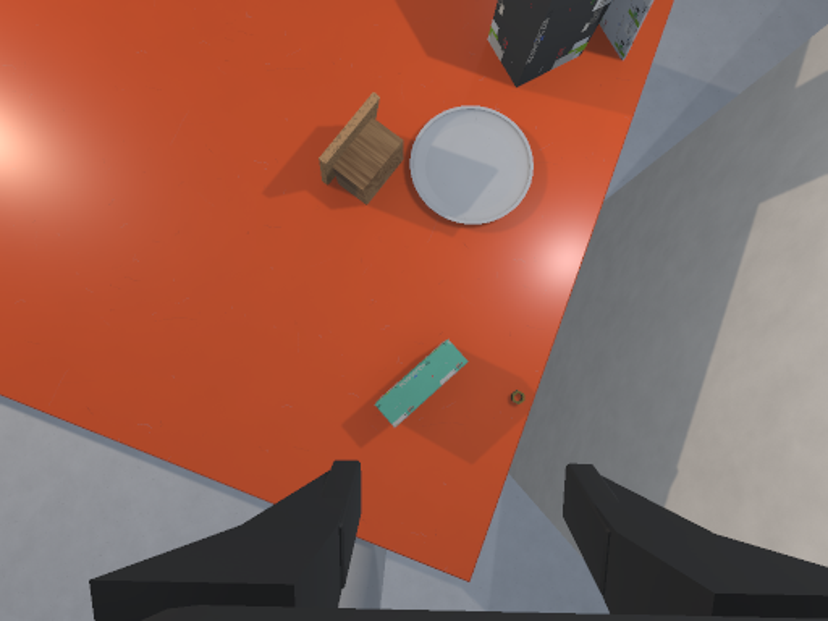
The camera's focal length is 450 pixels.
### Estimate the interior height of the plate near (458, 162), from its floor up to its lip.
0.8 cm

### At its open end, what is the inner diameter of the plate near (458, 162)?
13.0 cm

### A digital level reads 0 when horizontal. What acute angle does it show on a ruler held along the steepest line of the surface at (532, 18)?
90 degrees

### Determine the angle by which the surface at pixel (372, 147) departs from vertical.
90 degrees

